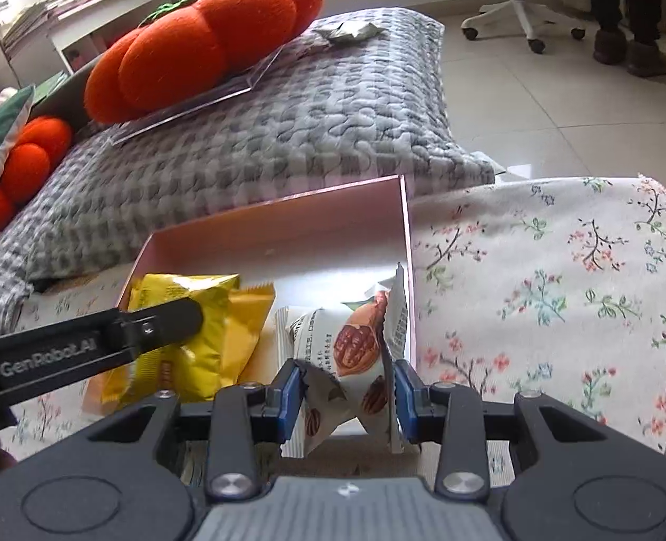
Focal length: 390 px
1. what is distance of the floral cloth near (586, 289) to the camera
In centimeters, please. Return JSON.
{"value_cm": 23.5}
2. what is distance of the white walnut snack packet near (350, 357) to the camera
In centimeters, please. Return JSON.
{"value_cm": 12.9}
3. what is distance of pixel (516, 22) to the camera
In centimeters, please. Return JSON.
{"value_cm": 137.1}
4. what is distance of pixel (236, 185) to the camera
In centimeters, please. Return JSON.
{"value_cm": 35.9}
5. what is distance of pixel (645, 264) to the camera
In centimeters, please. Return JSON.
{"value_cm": 22.8}
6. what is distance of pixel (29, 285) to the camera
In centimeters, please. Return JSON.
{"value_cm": 42.4}
